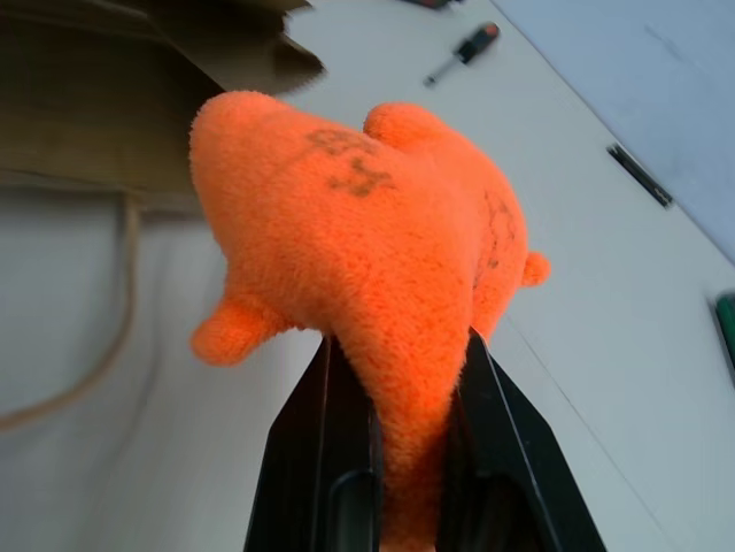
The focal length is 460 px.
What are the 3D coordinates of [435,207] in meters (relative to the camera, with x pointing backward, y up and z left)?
(-0.078, 0.012, -0.013)

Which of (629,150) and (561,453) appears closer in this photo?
(561,453)

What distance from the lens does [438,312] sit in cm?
6.8

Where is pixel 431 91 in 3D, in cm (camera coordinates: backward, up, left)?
(-45.5, 18.5, -7.1)

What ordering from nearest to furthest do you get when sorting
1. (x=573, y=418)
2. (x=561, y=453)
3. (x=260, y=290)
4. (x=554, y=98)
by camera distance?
(x=561, y=453), (x=260, y=290), (x=573, y=418), (x=554, y=98)

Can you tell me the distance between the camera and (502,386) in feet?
0.226

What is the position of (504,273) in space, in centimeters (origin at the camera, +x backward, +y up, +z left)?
(-12.1, 0.1, -3.8)

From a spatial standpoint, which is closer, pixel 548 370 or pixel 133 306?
pixel 133 306

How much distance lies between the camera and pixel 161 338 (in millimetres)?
221

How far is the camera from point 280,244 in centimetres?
8.1

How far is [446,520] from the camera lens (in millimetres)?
65

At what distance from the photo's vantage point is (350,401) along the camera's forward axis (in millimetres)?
63

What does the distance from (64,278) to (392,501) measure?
0.212 m

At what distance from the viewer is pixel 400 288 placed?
0.068 meters

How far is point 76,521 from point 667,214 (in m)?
0.672

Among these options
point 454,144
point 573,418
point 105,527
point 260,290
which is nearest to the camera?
point 260,290

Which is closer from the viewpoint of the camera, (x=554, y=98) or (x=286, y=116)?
(x=286, y=116)

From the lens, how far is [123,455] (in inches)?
7.44

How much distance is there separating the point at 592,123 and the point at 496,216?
61.5 cm

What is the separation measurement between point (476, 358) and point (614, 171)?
0.605 metres

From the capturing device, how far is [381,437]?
0.210ft

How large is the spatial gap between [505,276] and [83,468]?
18.0 cm

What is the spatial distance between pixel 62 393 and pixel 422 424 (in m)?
0.188
